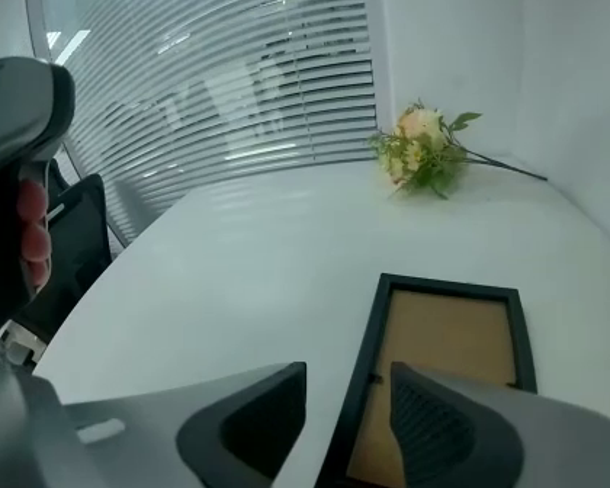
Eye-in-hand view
Which is farther out, the white bench at [244, 260] or the surface at [445, 317]?
white bench at [244, 260]
Which is farther out, the surface at [289, 225] or the surface at [278, 278]?
surface at [289, 225]
Which is farther out, the surface at [331, 331] or the surface at [320, 432]?
surface at [331, 331]
